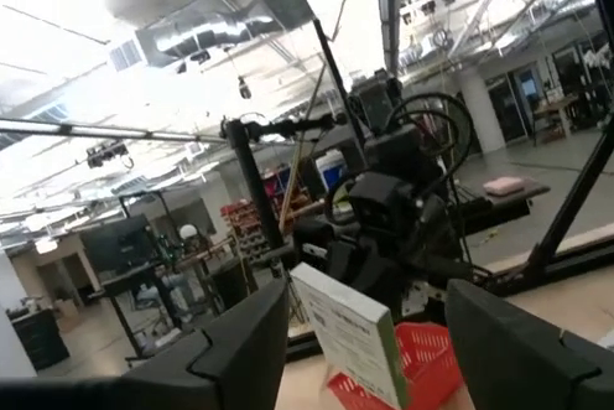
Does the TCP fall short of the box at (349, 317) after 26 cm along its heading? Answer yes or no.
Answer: No
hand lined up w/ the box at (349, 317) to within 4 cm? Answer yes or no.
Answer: No
